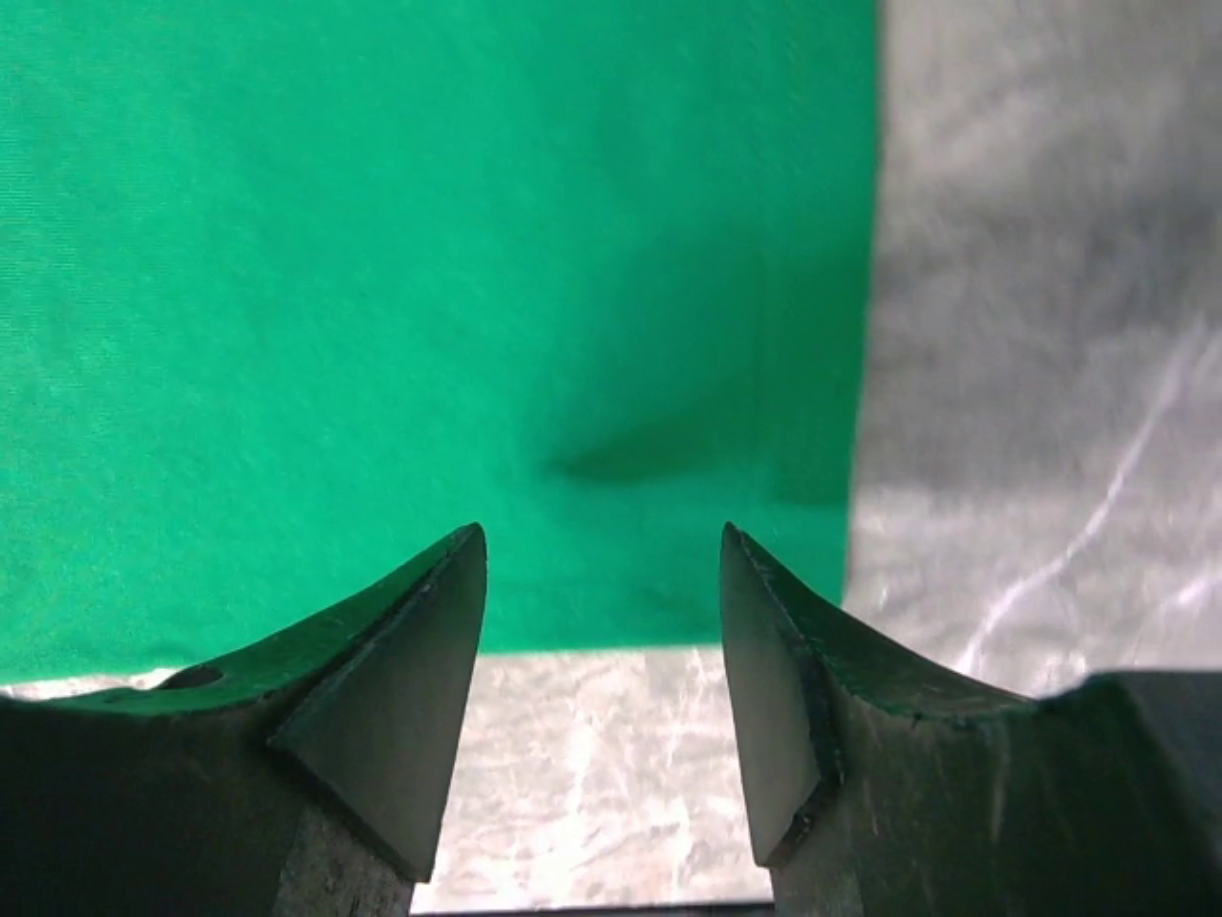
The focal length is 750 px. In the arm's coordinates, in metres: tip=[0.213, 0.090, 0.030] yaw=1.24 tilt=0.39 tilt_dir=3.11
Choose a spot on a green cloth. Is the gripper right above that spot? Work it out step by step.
Green cloth: at (371, 276)
Going straight down, the gripper lands at: (615, 490)
Gap right in the image ≈ -0.048 m
Gap up in the image ≈ 0.047 m
Image right, in the arm's axes = (cos(yaw), sin(yaw)) = (cos(1.24), sin(1.24)) = (0.325, 0.946)
Image up, in the arm's axes = (-sin(yaw), cos(yaw)) = (-0.946, 0.325)
Move = gap right · image right + gap up · image up = -0.048 · (0.325, 0.946) + 0.047 · (-0.946, 0.325) = (-0.060, -0.030) m
New position = tip + move = (0.213, 0.090) + (-0.060, -0.030) = (0.153, 0.060) m
Distance to move = √((-0.060)² + (-0.030)²) = 0.067 m
Lined up (within 0.02 m)? 0.067 ≥ 0.02, so no
